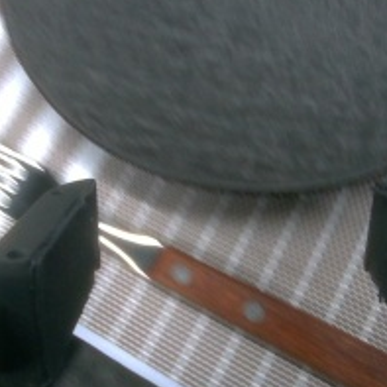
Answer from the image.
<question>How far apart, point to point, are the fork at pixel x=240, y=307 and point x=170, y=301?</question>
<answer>2.5 centimetres.</answer>
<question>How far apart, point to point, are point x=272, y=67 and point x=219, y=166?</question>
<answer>4.6 centimetres.</answer>
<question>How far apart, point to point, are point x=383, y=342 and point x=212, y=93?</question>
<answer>10.5 centimetres.</answer>
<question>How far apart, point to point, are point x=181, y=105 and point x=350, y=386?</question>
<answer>11.0 centimetres.</answer>
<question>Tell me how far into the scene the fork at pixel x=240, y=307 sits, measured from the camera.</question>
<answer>14.9 centimetres.</answer>
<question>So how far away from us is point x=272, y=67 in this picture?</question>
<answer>15.6 centimetres.</answer>
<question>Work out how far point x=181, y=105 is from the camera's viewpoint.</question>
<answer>15.2 centimetres.</answer>
